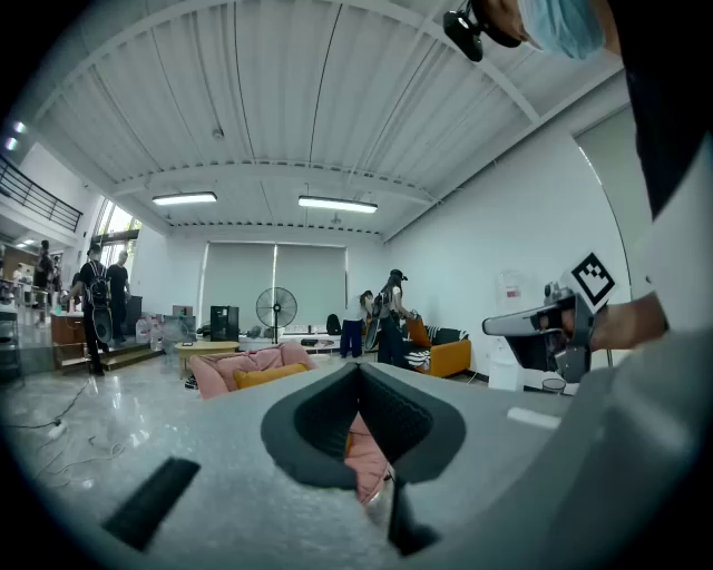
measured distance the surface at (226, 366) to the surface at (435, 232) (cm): 327
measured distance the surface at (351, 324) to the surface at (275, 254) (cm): 245
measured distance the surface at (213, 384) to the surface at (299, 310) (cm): 347
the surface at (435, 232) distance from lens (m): 2.83
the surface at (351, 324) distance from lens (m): 3.21
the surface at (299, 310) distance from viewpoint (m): 3.85
